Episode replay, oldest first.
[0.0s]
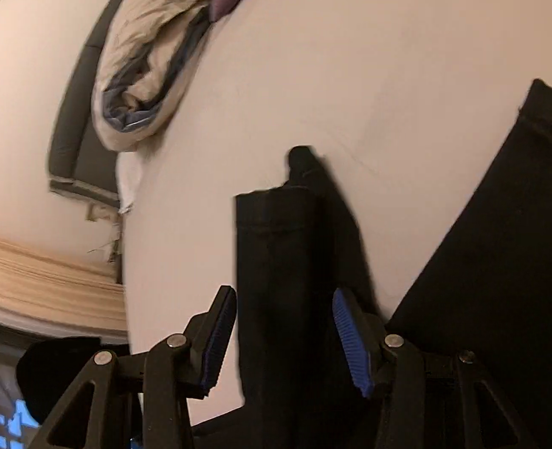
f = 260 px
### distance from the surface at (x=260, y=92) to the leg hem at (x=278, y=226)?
approx. 204mm

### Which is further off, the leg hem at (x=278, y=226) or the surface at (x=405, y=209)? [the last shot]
the leg hem at (x=278, y=226)

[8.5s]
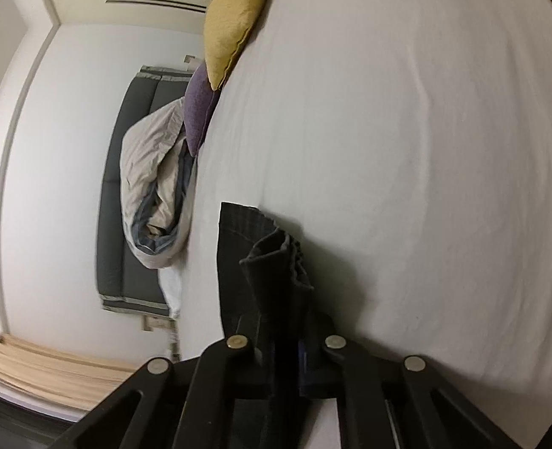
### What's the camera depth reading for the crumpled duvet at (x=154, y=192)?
approx. 1158mm

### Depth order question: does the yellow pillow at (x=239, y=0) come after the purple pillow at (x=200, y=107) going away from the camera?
no

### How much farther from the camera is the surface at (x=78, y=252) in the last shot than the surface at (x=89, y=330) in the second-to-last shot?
539mm

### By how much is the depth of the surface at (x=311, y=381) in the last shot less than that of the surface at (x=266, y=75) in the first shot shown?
215mm

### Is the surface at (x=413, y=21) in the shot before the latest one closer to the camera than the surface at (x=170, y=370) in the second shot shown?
no

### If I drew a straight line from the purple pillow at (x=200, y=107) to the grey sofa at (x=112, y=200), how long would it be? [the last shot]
approx. 1466mm

